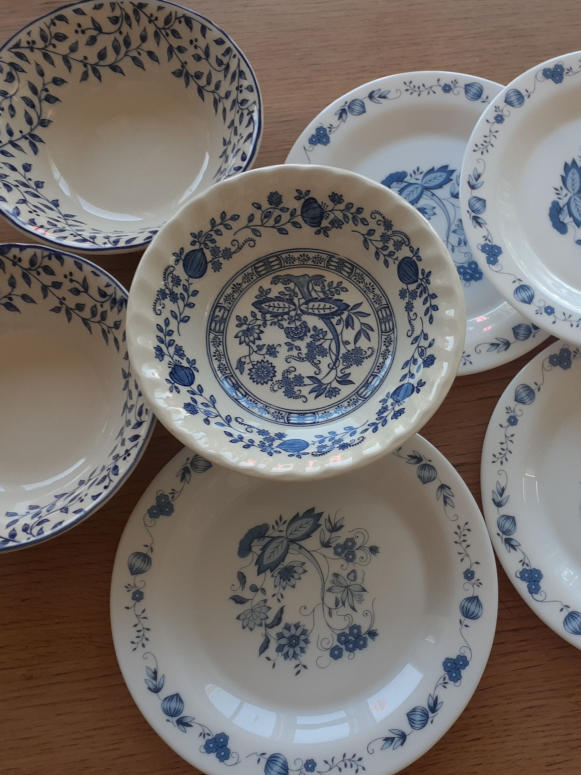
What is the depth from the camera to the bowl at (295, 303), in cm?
42.7
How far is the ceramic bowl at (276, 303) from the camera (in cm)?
42.7
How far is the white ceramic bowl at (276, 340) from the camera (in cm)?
42.7
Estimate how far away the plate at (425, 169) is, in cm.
47.8
